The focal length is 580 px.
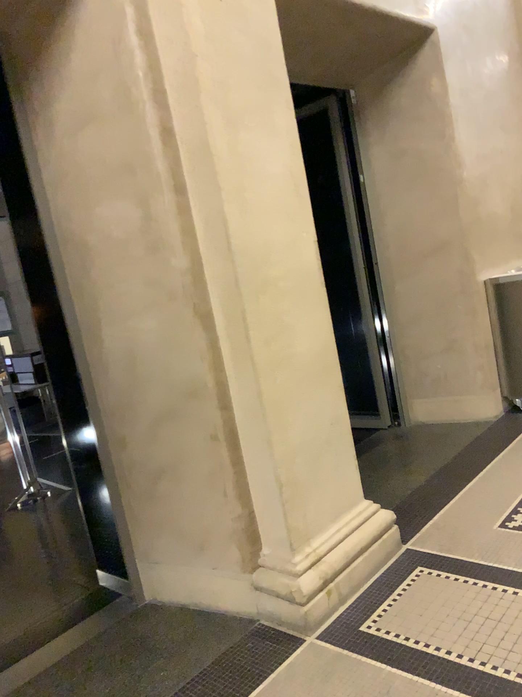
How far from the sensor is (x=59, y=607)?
9.00ft

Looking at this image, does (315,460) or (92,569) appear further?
(92,569)

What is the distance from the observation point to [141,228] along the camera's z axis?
2.27 metres

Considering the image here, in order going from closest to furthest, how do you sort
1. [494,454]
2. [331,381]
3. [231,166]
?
[231,166] < [331,381] < [494,454]

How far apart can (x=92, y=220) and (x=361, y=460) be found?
253 cm

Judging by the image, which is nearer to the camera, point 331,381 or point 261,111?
point 261,111

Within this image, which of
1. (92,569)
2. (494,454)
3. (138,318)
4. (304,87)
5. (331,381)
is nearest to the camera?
(138,318)

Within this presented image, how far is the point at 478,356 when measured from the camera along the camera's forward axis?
420cm

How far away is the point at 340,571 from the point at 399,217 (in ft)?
8.81

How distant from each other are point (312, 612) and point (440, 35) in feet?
12.4

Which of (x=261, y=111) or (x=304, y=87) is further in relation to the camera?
(x=304, y=87)

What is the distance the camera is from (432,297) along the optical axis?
13.9 feet

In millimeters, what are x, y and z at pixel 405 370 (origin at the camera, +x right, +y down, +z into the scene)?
(1117, 226, 4453)

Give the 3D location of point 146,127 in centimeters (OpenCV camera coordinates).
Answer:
(-42, -79, 217)

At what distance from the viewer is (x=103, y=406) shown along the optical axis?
2.56m

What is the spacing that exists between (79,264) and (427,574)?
1.97 metres

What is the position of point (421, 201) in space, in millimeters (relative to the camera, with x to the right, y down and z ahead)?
(1151, -991, 4125)

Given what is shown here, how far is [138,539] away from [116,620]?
362mm

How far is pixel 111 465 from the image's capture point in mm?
2605

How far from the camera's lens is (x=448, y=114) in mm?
4000

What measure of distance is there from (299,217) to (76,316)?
1.05 meters

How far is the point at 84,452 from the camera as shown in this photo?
9.13ft

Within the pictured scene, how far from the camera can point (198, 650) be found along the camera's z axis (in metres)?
2.26
